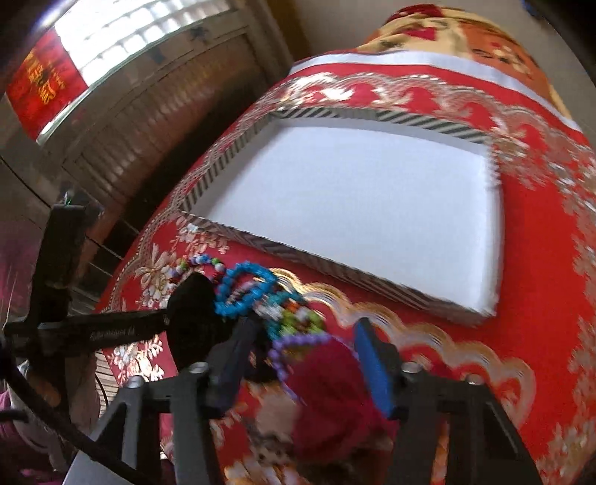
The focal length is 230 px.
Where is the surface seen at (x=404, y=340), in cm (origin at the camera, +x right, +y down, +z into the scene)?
(7.7, 5.6, 15.1)

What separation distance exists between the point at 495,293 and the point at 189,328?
239 mm

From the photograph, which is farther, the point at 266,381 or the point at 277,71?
the point at 277,71

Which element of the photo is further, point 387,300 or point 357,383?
point 387,300

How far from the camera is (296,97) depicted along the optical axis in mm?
390

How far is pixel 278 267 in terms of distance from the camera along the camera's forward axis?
8.48 inches

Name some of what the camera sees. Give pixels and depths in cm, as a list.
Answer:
- dark red bow (335, 392): 12.5 cm

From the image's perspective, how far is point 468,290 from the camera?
0.484 feet

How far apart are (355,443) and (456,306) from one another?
0.326 feet

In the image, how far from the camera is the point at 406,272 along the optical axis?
0.568 feet

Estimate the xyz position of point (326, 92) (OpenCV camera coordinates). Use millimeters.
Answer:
(52, -336, 354)

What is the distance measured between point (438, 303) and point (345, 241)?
102 millimetres

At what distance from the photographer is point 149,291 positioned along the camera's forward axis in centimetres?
26.5

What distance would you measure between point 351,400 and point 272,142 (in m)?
0.350

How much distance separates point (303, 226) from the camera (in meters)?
0.226

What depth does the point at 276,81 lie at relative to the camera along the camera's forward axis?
604mm

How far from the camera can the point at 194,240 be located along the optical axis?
0.276 metres

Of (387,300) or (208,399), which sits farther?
(387,300)
